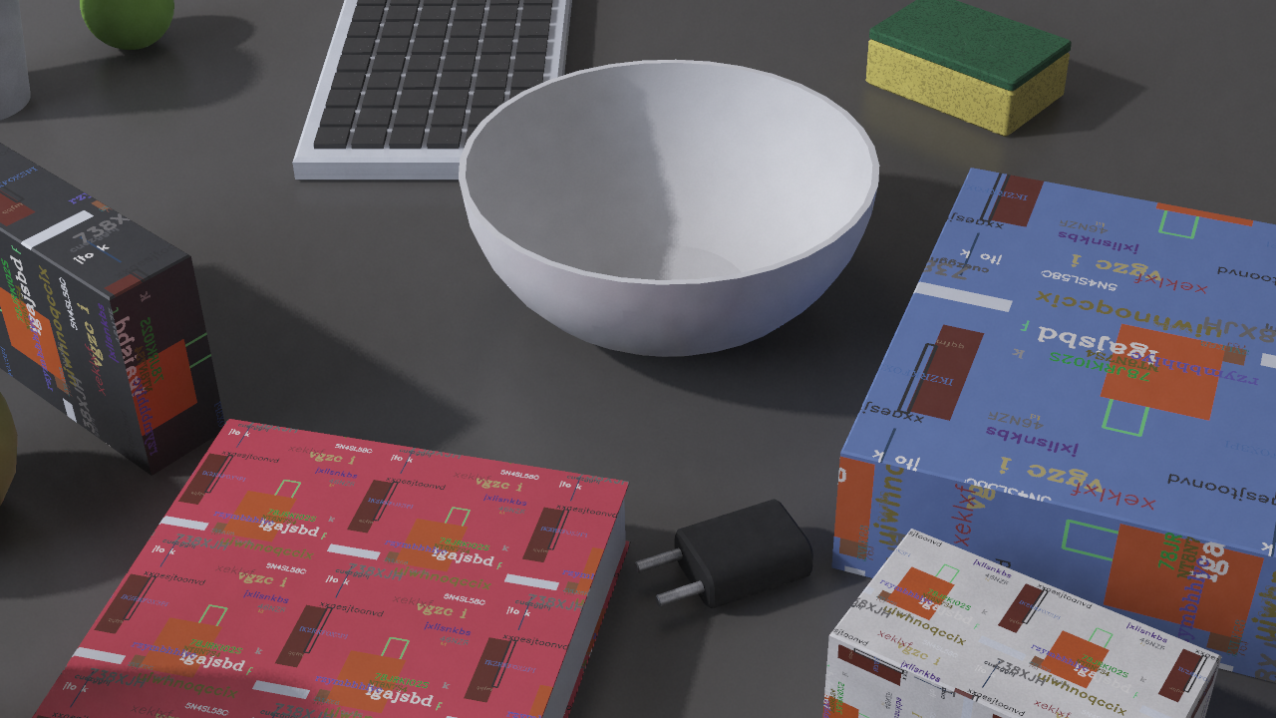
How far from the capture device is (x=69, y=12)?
1055 millimetres

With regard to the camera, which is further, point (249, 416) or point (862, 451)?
point (249, 416)

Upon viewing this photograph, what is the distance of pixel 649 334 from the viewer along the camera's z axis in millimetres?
734

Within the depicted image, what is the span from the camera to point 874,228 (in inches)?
34.17

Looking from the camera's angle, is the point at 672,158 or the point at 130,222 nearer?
the point at 130,222

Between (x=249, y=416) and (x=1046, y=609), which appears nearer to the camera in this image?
(x=1046, y=609)

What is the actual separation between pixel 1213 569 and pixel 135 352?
0.41 meters

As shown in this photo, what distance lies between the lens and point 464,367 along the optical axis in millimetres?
787

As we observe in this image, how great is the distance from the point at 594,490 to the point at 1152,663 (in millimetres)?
212

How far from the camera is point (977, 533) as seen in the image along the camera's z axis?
64.9cm

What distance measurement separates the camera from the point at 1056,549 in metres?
0.64

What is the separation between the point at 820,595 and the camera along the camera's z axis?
0.68 metres

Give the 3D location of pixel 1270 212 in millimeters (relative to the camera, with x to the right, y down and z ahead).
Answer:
(307, -71, 875)

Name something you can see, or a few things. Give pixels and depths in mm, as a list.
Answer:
- plug (737, 555): 666 mm
- bowl (669, 201): 863 mm

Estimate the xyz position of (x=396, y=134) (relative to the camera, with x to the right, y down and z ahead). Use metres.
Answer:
(-0.122, -0.114, 0.910)

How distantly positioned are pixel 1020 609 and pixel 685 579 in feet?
0.46

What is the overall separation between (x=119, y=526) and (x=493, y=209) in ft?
0.71

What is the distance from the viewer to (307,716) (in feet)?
1.94
